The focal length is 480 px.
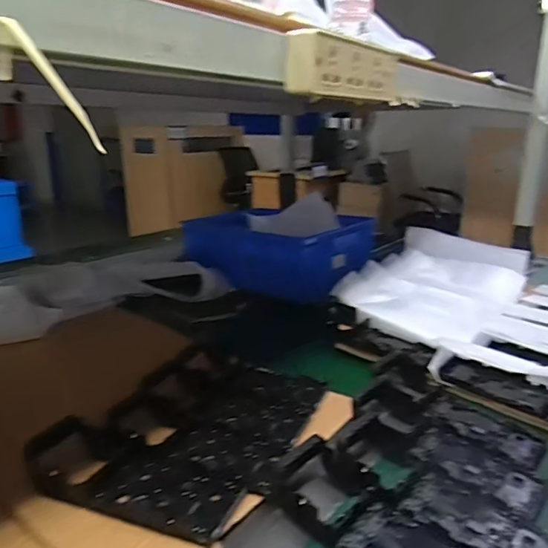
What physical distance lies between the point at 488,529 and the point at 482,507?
30 mm

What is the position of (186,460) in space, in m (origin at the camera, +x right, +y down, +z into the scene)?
(-0.097, 0.204, 0.532)

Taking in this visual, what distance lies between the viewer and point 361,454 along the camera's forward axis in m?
0.574

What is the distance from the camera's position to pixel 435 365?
2.337 feet

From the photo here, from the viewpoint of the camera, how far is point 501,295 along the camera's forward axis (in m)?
1.067

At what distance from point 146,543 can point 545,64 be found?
154.6 cm

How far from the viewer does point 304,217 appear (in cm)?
131.9

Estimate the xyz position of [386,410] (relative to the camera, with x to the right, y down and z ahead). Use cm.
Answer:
(15.1, 18.3, 64.9)

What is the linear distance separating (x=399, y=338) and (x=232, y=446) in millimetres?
387

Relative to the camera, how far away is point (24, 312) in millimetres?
779

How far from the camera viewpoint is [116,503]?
1.534 feet

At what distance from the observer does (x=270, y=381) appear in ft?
2.331

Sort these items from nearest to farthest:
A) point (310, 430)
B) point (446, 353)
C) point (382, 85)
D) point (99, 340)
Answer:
point (382, 85)
point (310, 430)
point (446, 353)
point (99, 340)

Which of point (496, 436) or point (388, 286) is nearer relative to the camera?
point (496, 436)

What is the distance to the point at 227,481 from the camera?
1.620ft

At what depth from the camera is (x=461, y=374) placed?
720 mm

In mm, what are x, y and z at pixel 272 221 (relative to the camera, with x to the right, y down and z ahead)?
(-3, -141, 1308)

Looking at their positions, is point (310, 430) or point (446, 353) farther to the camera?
point (446, 353)

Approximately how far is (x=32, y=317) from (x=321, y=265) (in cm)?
56.2

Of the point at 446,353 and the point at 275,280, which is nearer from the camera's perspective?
the point at 446,353

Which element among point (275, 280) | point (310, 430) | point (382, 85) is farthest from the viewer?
point (275, 280)

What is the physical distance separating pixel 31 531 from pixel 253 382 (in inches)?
13.11

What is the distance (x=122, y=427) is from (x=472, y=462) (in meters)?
0.404
